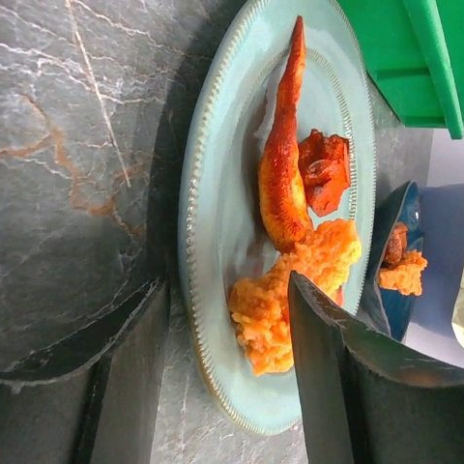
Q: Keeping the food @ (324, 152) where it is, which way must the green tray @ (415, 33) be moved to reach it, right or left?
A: left
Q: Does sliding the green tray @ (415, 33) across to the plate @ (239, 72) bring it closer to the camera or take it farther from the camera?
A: closer
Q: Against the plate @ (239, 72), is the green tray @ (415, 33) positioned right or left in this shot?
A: right
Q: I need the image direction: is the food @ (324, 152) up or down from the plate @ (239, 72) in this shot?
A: down
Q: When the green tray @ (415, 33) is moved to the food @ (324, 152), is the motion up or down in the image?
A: down
